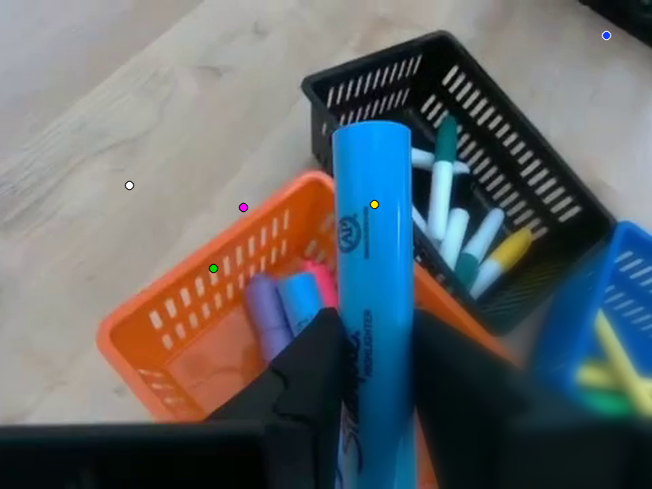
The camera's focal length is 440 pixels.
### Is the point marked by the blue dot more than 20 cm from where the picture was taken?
Yes.

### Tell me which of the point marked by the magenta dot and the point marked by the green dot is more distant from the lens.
The point marked by the magenta dot.

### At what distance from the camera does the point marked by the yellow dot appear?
~9.1 cm.

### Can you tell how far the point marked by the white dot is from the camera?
~23.4 cm.

